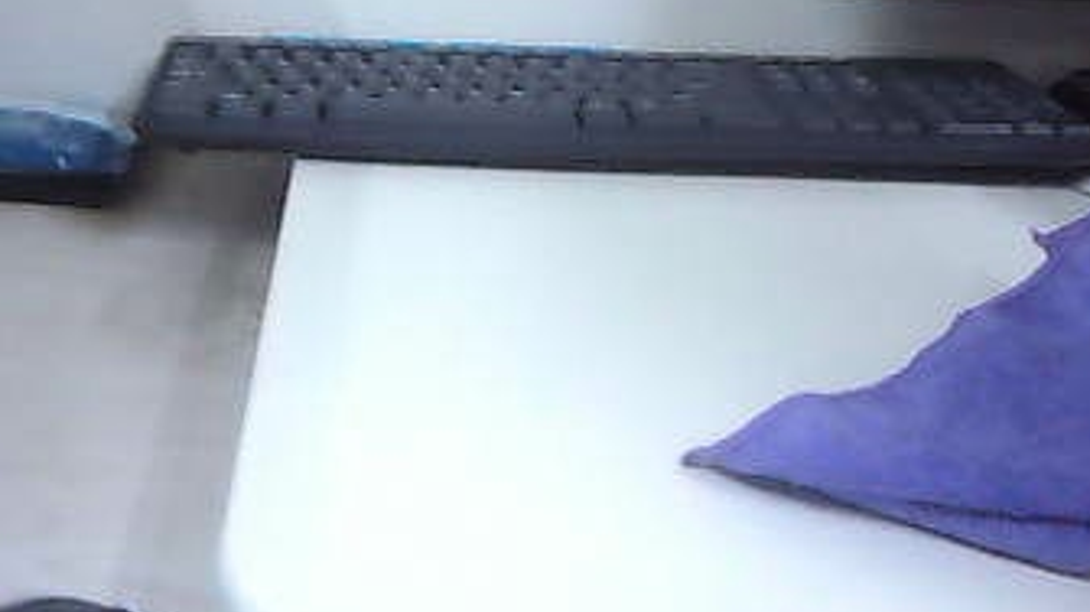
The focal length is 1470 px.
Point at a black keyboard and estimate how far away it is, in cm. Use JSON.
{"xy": [460, 105], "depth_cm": 66.5}
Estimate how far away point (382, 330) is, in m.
0.50
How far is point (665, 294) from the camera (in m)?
0.55
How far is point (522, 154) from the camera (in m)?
0.65
